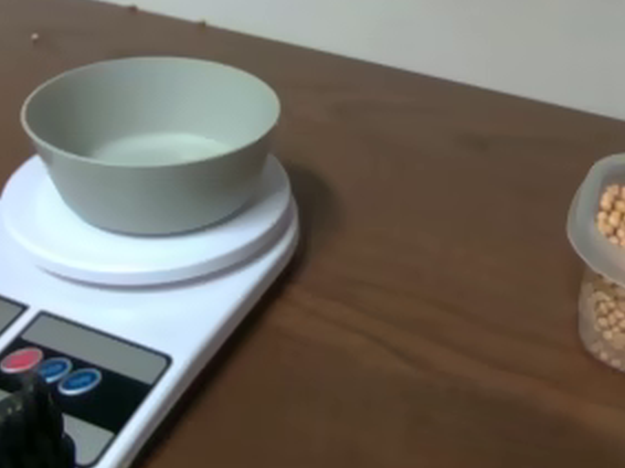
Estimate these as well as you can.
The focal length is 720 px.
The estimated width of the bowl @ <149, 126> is 3.9 inches.
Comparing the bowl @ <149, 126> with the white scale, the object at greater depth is the bowl.
